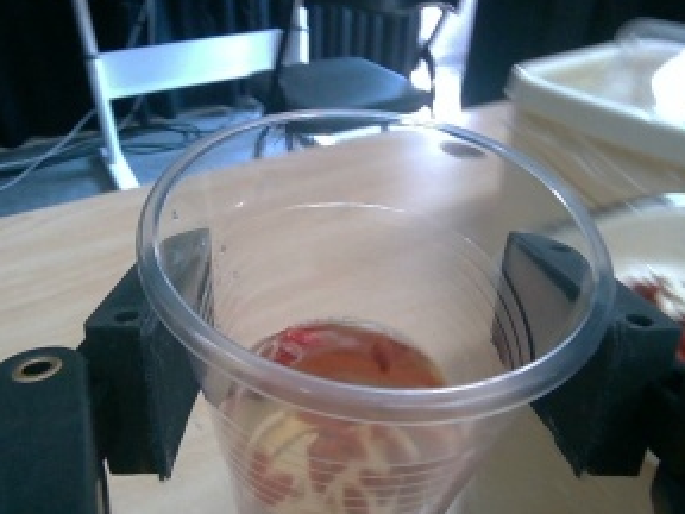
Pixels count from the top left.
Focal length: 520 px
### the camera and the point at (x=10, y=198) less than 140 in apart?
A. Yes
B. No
A. Yes

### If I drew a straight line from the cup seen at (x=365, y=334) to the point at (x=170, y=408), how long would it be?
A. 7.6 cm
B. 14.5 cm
A. 7.6 cm

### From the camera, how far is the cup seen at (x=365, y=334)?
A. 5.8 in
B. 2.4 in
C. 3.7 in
A. 5.8 in

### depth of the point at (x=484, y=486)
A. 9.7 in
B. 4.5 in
A. 9.7 in

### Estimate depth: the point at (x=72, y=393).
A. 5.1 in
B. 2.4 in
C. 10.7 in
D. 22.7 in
B. 2.4 in

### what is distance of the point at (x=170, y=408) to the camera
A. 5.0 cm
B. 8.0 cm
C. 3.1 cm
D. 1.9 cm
B. 8.0 cm

